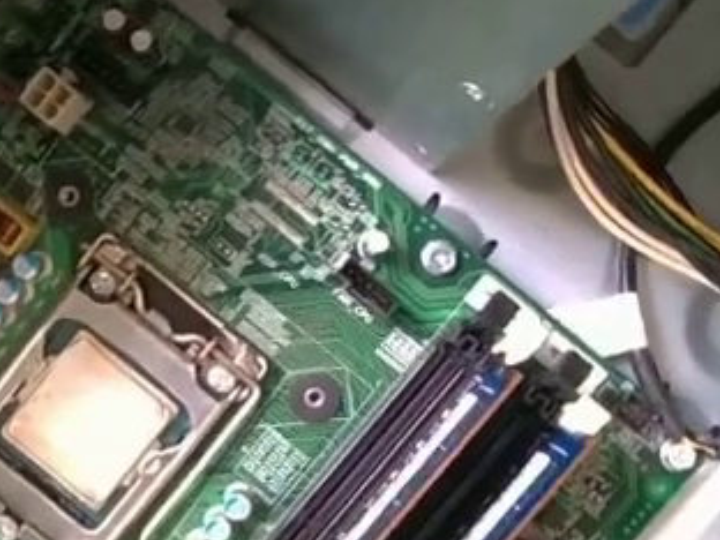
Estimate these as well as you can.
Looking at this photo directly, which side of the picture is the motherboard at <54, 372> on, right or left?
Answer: left
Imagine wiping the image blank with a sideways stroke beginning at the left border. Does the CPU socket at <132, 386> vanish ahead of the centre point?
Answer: yes
